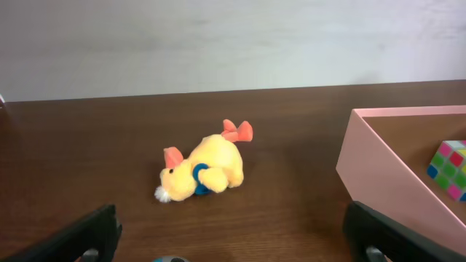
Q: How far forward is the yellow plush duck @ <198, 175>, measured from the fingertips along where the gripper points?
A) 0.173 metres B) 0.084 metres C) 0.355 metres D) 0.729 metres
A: A)
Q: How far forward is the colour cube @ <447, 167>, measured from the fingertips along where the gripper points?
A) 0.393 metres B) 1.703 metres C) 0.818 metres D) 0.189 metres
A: D)
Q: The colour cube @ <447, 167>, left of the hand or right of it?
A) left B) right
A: B)
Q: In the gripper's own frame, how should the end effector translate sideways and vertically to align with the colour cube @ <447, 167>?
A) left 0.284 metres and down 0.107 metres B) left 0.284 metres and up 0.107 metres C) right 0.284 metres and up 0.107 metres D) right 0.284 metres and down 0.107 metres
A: D)
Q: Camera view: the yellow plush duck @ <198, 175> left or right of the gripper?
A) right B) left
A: B)
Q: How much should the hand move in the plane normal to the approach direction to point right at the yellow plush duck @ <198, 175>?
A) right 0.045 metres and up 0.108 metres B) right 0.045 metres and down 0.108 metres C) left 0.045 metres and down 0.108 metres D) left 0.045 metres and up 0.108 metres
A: C)
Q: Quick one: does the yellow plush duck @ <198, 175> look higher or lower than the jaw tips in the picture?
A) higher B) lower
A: A)
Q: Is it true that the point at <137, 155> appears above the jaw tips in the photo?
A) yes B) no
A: A)
